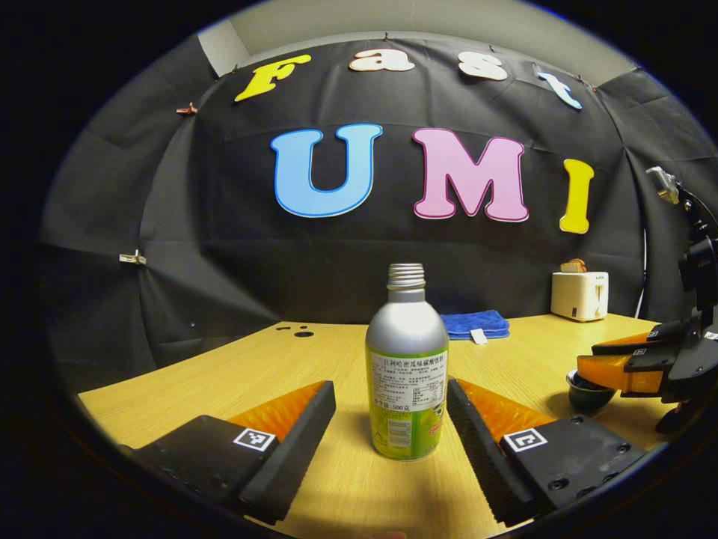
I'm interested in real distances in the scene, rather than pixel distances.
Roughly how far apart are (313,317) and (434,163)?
505mm

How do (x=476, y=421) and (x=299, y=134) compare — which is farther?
(x=299, y=134)

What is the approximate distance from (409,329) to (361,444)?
0.460 ft

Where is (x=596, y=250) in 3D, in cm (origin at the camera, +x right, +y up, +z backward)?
(72.4, 7.4, -46.0)

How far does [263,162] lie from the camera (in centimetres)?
50.7

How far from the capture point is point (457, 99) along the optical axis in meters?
0.43

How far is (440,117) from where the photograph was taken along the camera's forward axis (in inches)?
17.40

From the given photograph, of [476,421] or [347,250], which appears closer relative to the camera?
[476,421]

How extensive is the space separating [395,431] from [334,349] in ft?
0.96

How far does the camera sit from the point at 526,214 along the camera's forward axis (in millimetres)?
464

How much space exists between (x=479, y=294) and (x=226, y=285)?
642 mm

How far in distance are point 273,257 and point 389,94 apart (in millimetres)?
548

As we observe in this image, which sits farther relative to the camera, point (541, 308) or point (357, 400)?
point (541, 308)

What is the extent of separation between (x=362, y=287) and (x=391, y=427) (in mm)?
425

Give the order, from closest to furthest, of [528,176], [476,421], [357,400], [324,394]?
[476,421]
[324,394]
[357,400]
[528,176]

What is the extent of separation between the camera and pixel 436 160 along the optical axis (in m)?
0.46

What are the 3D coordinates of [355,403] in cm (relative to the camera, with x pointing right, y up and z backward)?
(-0.9, -17.2, -23.2)

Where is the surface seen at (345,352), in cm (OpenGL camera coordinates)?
(-2.8, -16.5, -39.9)

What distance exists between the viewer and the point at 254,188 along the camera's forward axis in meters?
0.52

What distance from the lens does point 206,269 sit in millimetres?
549

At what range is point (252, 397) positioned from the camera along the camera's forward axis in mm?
235

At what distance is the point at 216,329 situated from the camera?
1.787ft

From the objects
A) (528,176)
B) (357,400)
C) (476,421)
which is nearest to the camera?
(476,421)
